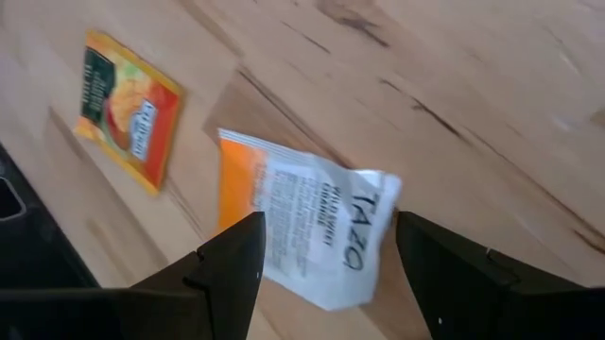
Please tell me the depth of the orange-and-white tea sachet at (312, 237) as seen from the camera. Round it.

0.13 m.

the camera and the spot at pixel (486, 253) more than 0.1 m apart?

No.

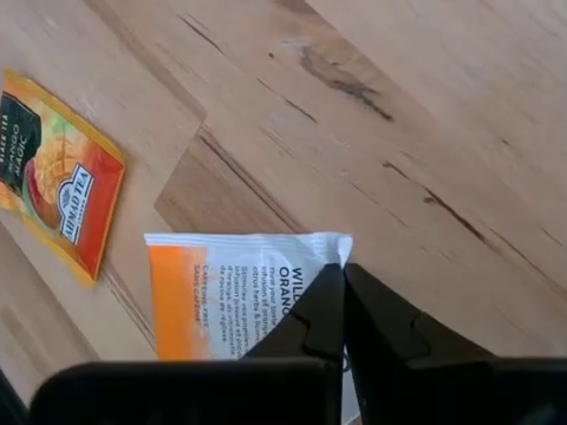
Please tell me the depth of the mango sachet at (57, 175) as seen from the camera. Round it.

0.15 m.

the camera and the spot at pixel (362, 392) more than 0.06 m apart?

Yes.

